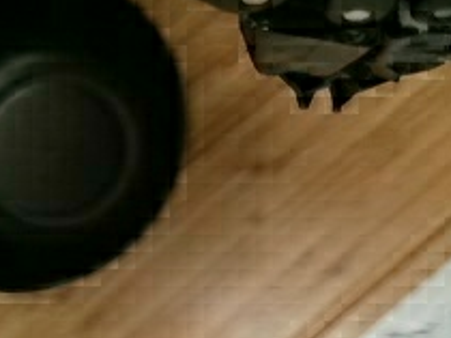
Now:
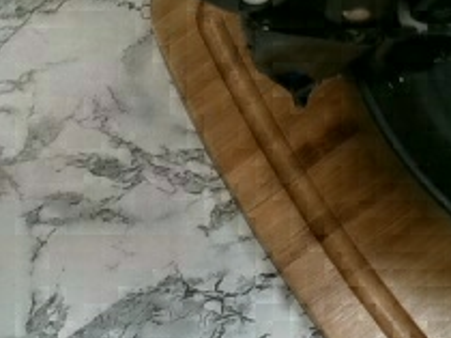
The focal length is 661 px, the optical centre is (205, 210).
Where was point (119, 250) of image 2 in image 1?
out of view
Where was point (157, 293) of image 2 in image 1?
out of view
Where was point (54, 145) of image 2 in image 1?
out of view
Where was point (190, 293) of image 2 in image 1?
out of view
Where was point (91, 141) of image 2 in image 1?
out of view
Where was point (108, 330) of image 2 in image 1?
out of view
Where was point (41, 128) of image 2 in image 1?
out of view
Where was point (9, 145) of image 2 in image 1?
out of view
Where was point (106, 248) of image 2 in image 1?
out of view
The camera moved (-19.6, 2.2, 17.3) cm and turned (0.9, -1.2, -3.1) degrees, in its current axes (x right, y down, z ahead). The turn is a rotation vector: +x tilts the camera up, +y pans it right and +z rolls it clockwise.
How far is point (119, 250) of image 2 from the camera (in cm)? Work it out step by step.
In image 1: out of view, so can't triangulate
Depth ≈ 23.9 cm
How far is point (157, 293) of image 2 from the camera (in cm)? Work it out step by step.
In image 1: out of view, so can't triangulate
Depth ≈ 23.6 cm
